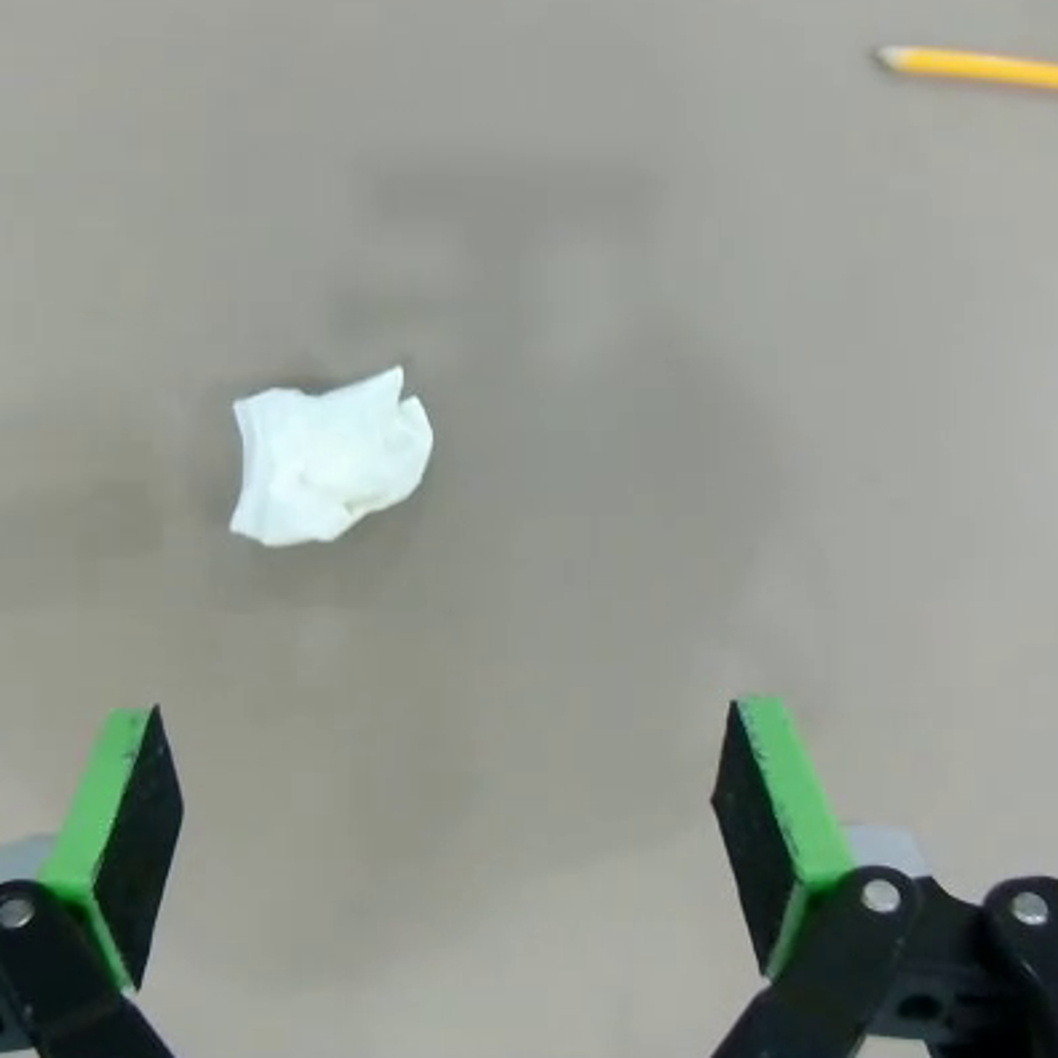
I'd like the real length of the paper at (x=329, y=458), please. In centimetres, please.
Somewhere around 5.1 cm.

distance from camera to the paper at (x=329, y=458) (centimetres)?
Roughly 25.2 cm.

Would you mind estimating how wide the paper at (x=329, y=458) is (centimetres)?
3.6 cm wide.

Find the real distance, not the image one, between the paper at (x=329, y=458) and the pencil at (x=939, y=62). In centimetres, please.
I get 22.2 cm.

